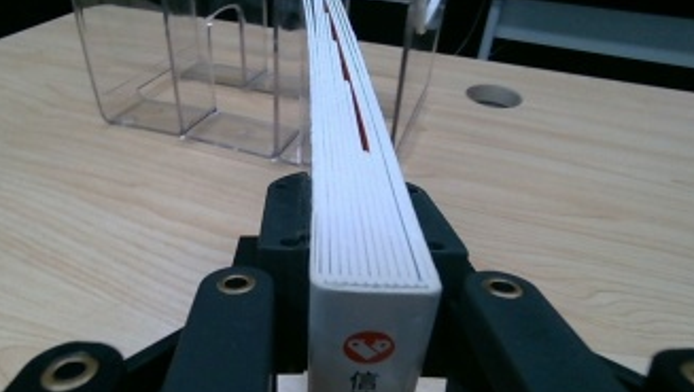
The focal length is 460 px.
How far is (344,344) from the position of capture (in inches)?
2.86

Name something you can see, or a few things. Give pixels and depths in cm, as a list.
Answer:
- book (355,176): 9.2 cm

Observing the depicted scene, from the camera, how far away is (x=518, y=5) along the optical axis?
1.640 meters

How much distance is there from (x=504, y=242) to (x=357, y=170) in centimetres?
20.8

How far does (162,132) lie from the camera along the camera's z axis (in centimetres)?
35.6

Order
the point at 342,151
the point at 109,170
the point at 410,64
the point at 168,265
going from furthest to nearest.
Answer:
the point at 109,170, the point at 410,64, the point at 168,265, the point at 342,151

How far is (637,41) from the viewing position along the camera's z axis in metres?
1.595

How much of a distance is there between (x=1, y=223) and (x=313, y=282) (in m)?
0.286

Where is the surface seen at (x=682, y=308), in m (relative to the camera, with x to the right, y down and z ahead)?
(0.169, 0.057, 0.249)

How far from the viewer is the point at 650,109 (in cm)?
43.3

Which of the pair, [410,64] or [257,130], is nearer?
[410,64]

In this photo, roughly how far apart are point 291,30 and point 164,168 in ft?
0.429

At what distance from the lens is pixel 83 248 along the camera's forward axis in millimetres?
252

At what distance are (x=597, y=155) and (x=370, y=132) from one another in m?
0.306

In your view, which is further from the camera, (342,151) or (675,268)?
(675,268)

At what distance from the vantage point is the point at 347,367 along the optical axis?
75mm

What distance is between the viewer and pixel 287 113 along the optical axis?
316 millimetres

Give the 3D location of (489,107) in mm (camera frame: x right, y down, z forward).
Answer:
(124, -79, 421)
